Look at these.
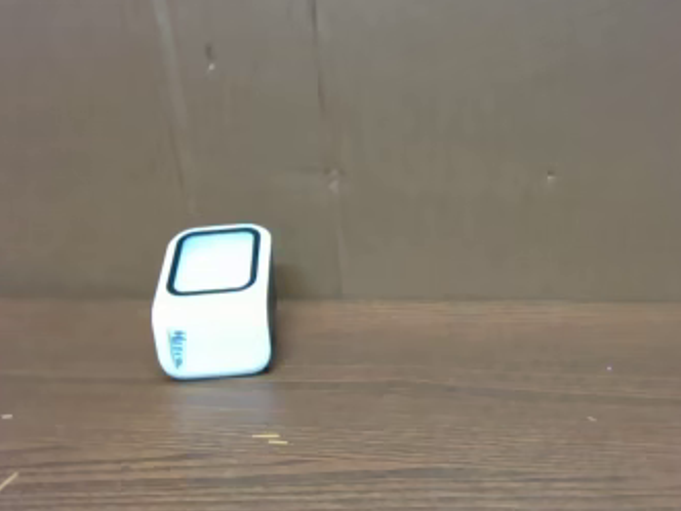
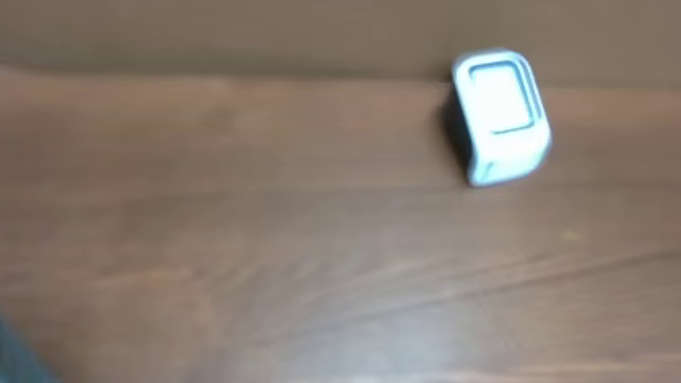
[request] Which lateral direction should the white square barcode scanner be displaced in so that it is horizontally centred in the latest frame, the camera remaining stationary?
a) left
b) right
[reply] a
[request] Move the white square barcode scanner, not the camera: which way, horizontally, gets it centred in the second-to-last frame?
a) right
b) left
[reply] a
